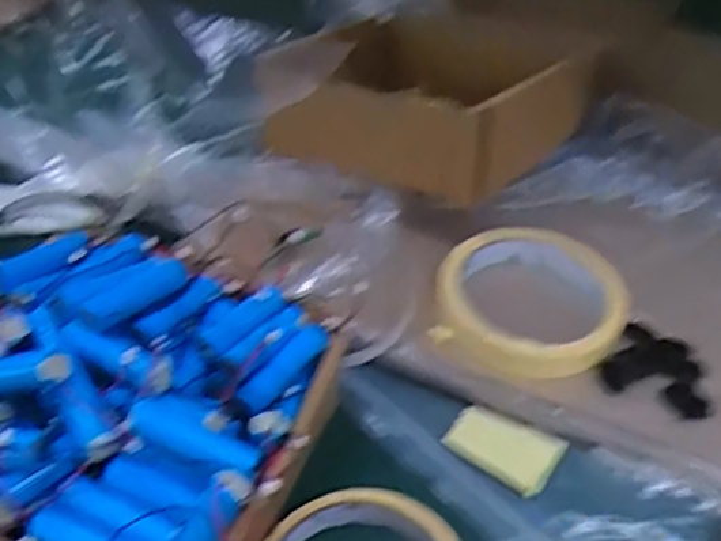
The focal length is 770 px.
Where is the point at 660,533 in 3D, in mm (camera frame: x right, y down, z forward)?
(135, 119, 347)

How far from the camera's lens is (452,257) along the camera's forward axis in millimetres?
424

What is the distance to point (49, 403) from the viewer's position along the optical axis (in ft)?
0.964

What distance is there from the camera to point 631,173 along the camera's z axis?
49.6 cm

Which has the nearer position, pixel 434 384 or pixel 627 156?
pixel 434 384

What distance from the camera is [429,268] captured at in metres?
0.426

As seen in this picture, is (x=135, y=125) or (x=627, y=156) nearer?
(x=135, y=125)

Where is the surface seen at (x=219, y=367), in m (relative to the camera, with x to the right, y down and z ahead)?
(-0.060, 0.041, 0.325)

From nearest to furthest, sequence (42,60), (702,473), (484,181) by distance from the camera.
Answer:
(702,473), (484,181), (42,60)

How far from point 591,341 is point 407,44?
28.5 centimetres

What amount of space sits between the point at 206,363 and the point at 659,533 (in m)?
0.216

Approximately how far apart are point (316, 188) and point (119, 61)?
155mm

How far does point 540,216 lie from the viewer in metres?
0.470

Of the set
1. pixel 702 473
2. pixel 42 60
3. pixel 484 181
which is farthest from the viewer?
pixel 42 60

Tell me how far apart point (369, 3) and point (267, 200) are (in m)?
0.327

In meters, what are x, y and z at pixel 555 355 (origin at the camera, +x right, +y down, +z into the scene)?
(0.100, 0.043, 0.392)

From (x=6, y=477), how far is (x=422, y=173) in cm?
24.7

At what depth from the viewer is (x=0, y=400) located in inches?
11.91

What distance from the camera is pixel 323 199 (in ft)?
1.467

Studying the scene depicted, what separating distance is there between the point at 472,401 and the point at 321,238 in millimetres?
122

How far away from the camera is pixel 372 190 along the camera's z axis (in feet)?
1.496

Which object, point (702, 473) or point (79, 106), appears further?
point (79, 106)

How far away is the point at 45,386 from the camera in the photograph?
292 mm
